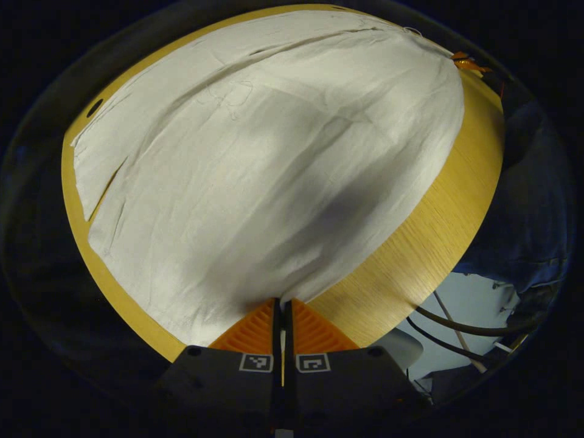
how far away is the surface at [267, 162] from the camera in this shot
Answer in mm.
roughly 142 mm
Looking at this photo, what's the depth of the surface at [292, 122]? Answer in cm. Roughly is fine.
roughly 14 cm
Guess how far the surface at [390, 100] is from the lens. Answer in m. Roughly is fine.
roughly 0.14 m
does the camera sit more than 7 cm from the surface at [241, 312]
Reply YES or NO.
YES
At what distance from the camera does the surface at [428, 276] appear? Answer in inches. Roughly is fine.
roughly 5 in
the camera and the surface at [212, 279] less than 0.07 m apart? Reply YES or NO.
NO
